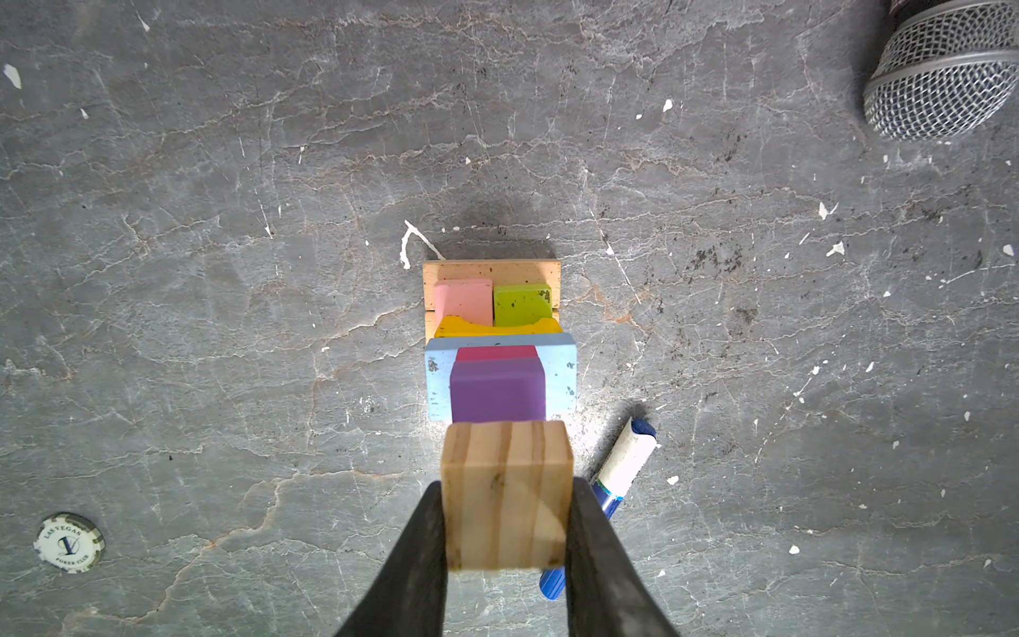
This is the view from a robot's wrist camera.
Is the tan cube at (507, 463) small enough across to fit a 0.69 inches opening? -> No
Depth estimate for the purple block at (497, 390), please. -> 4.4 inches
